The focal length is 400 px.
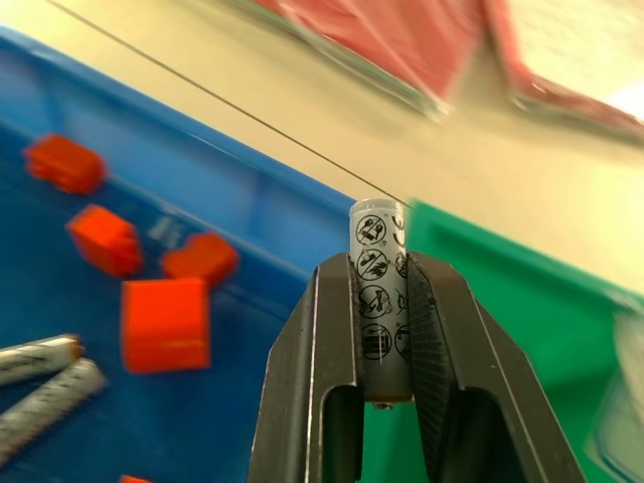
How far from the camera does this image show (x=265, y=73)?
11.74 inches

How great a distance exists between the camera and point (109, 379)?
173 mm

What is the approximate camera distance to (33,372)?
0.163m

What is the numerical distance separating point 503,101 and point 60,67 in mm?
335

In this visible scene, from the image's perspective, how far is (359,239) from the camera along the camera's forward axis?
0.091 m

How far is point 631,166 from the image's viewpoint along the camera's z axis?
352mm

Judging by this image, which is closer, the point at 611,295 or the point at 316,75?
the point at 611,295

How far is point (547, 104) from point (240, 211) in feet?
1.042

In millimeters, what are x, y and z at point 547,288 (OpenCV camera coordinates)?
(97, 20, 165)

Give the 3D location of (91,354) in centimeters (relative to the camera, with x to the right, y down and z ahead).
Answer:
(-10.1, 5.1, 17.6)

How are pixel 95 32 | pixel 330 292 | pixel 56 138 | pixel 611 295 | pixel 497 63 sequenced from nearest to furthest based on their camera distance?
1. pixel 330 292
2. pixel 611 295
3. pixel 56 138
4. pixel 95 32
5. pixel 497 63

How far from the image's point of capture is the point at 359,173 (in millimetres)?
271

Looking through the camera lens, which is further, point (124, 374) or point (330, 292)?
point (124, 374)

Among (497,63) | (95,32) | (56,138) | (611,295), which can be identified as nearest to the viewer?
(611,295)

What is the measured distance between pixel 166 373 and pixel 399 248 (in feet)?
0.453

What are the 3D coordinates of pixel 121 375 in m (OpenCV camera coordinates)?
(-0.087, 0.060, 0.175)

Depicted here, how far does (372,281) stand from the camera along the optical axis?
0.085 m

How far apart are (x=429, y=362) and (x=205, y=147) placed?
0.501ft

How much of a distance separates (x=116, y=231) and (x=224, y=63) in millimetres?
171

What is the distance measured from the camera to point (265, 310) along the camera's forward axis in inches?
8.15

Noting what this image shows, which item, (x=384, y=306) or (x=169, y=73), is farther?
(x=169, y=73)

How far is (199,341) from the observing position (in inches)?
6.56

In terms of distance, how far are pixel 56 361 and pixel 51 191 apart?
9.8 centimetres
